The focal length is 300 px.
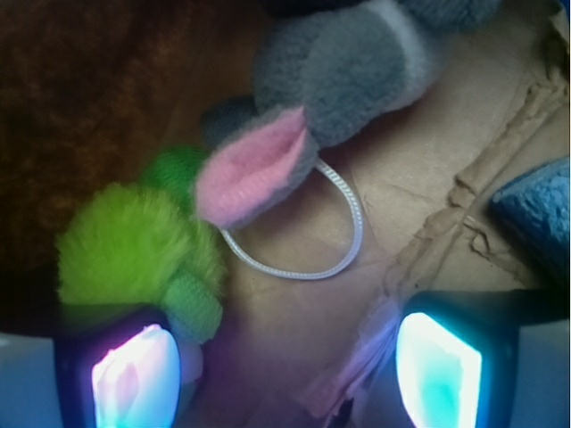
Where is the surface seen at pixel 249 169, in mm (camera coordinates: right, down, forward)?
(-5, -11, 67)

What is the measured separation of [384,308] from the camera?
0.078 metres

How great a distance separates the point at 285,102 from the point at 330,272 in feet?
0.154

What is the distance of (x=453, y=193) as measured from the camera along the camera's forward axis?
0.246 ft

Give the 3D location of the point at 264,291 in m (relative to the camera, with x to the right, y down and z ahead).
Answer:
(-0.002, 0.022, 0.087)

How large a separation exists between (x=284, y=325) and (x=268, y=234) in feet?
0.089

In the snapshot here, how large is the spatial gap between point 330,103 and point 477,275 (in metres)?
0.058

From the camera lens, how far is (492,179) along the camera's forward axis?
0.238 ft

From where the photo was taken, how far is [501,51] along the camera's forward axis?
0.073m

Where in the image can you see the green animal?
(135, 245)

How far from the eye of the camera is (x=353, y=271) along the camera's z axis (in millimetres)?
81

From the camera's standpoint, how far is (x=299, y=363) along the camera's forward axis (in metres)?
0.084

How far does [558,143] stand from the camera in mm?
68

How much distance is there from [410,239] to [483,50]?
2.20 inches

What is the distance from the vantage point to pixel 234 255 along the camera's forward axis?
0.090m
